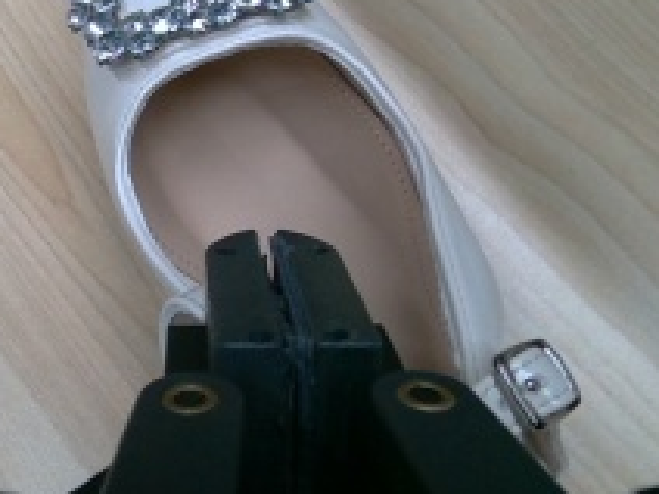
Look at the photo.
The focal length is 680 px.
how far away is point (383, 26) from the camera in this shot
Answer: 8.1 in
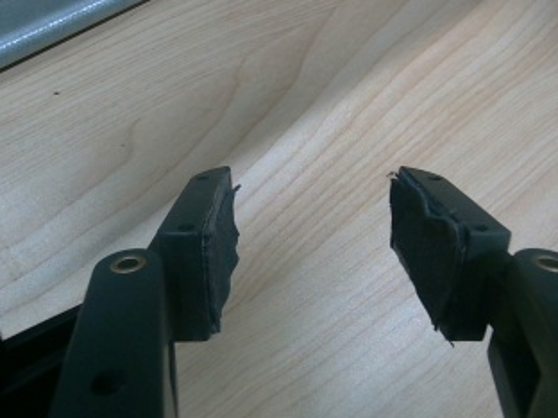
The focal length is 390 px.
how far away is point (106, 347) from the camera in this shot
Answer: 2.3 in
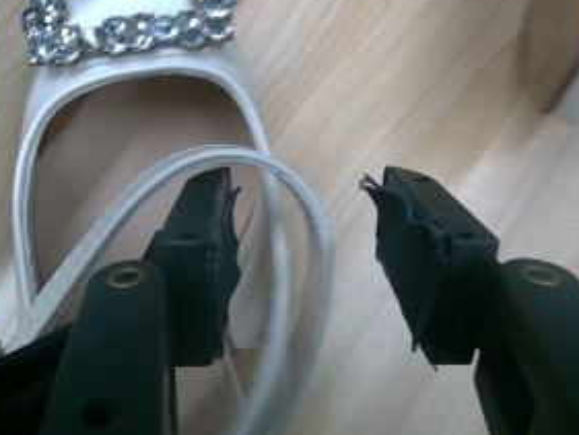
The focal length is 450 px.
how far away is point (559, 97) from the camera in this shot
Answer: 5.1 in
